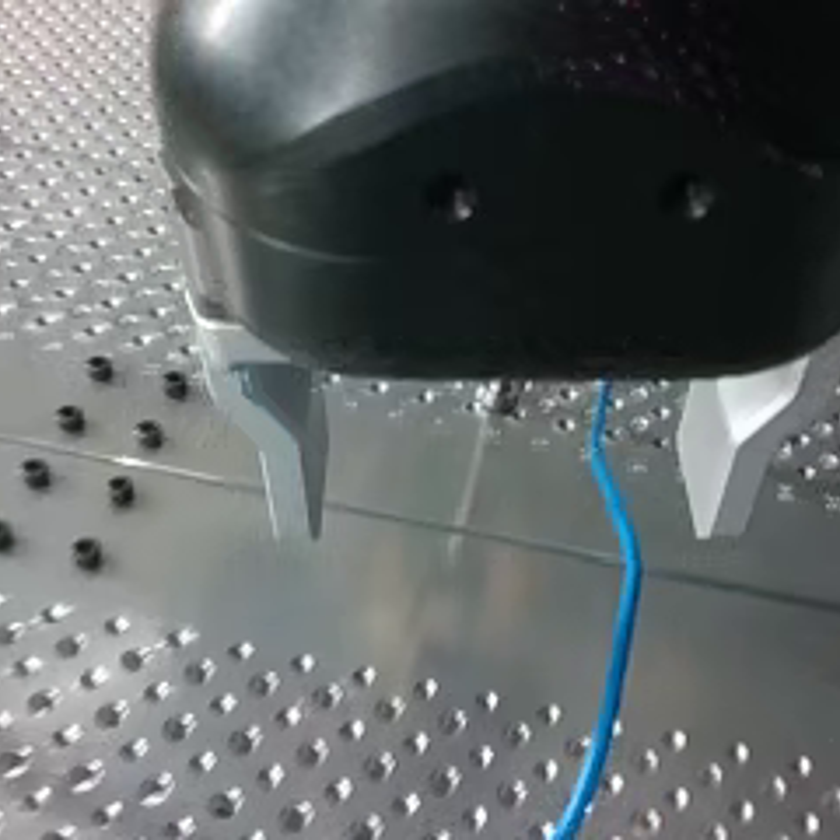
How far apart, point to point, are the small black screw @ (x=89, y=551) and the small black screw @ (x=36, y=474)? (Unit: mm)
39 millimetres
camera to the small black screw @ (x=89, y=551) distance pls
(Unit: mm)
354 millimetres
